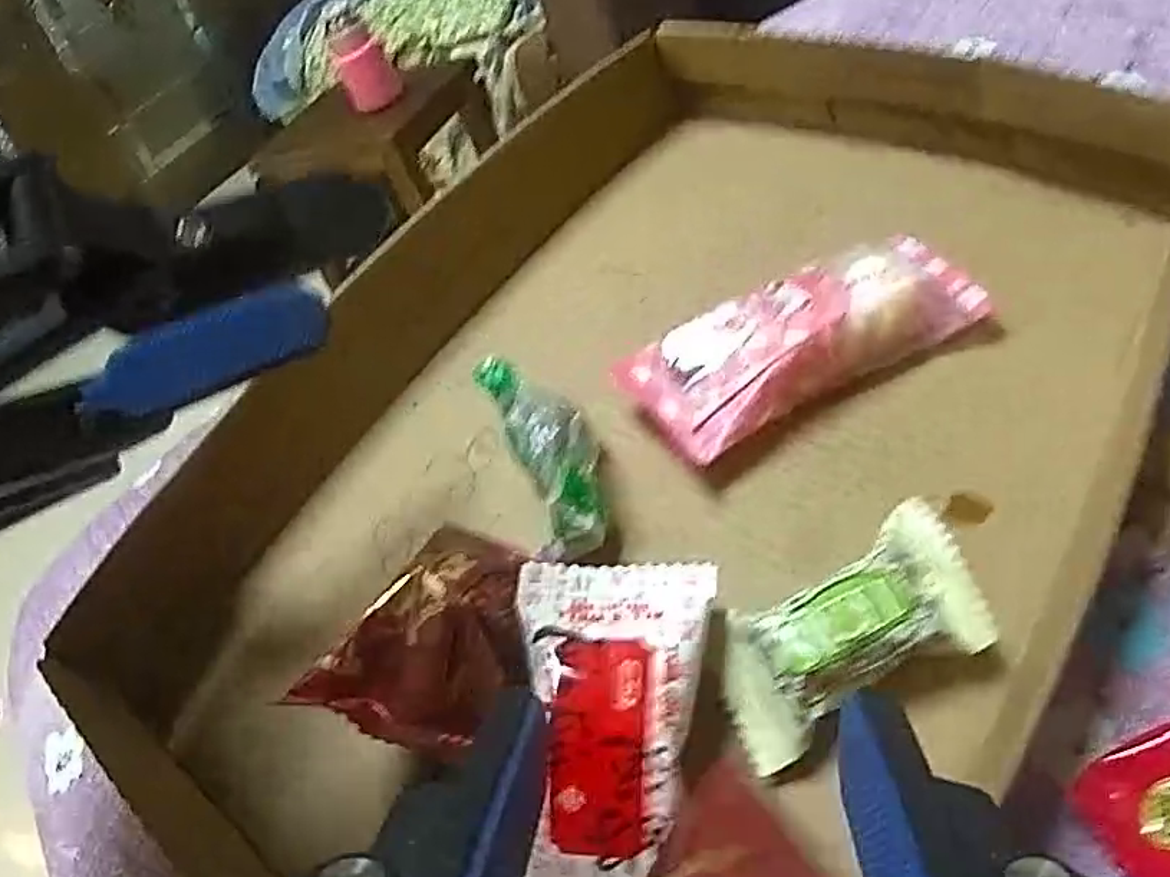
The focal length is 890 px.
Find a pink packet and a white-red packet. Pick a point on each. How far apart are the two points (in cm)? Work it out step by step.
Pink packet: pixel (804, 343), depth ~ 21.1 cm
White-red packet: pixel (610, 731), depth ~ 15.6 cm
Difference in the image plane ~ 8.9 cm
Depth difference = 21.1 - 15.6 = 5.5 cm
Distance = sqrt(difference in the image plane**2 + depth difference**2) = sqrt(8.9**2 + 5.5**2) = 10.5 cm
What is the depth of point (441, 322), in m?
0.267
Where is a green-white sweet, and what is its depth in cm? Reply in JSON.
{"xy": [862, 616], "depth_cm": 16.3}
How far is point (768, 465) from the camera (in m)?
0.211
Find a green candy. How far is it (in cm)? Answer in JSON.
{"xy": [553, 451], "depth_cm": 20.2}
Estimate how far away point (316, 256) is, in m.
0.142
